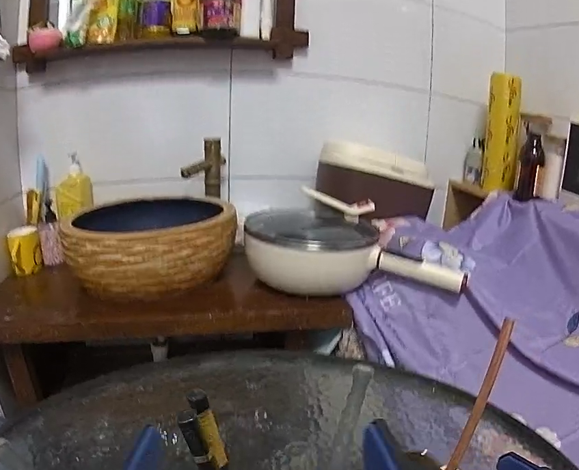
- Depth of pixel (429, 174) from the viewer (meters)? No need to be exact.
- 1.28 meters
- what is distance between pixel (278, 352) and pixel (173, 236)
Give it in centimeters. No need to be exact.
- 28 centimeters
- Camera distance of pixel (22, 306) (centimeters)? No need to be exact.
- 73 centimeters
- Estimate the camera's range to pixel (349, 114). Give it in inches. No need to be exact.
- 46 inches
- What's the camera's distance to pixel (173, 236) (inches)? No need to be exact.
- 29 inches
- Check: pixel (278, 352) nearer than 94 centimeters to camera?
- yes
